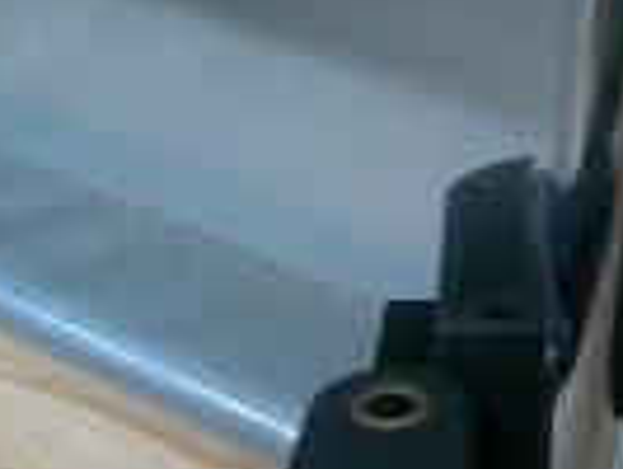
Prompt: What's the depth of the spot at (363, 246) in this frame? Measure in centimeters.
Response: 17.5cm.

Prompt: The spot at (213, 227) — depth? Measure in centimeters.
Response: 18.2cm.

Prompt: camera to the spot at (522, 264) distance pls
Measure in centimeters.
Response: 8.2cm.

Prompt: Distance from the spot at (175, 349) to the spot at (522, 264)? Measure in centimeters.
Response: 9.3cm.

